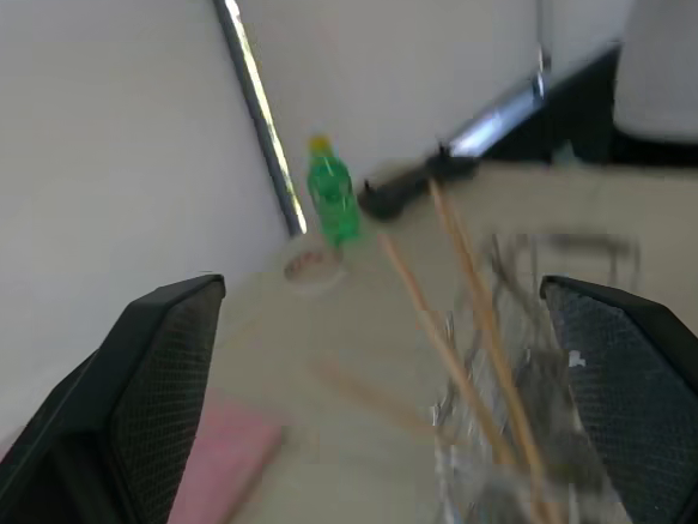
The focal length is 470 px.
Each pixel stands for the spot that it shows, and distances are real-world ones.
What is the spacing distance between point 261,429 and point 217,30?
69.8cm

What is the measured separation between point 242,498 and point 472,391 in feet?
0.820

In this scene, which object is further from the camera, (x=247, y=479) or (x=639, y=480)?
(x=247, y=479)

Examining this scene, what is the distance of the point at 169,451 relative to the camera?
7.3 centimetres

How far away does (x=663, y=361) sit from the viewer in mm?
68

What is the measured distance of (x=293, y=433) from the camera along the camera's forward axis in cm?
42.9

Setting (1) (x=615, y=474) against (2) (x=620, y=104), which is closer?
(1) (x=615, y=474)

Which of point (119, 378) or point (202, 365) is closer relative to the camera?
point (119, 378)

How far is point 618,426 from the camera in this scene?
78mm

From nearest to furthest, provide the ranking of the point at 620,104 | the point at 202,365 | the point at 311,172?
the point at 202,365 < the point at 311,172 < the point at 620,104

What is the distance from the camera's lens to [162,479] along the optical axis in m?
0.071

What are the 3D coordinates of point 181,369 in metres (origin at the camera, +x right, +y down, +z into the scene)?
(-0.028, 0.018, 0.078)

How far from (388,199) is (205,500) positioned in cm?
47.8

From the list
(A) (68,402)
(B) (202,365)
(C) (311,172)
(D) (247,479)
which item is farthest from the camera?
(C) (311,172)

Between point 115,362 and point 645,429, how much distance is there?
0.256 feet

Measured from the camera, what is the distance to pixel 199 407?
0.290 feet

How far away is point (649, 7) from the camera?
34.33 inches

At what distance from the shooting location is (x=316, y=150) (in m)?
0.656

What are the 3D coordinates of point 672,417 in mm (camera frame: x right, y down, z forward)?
(45, 22, 67)

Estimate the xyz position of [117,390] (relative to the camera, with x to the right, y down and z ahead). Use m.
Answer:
(-0.030, 0.017, 0.061)

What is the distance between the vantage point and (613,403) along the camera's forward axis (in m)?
0.080

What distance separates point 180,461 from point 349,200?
2.037 ft

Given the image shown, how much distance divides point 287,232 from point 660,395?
1021mm
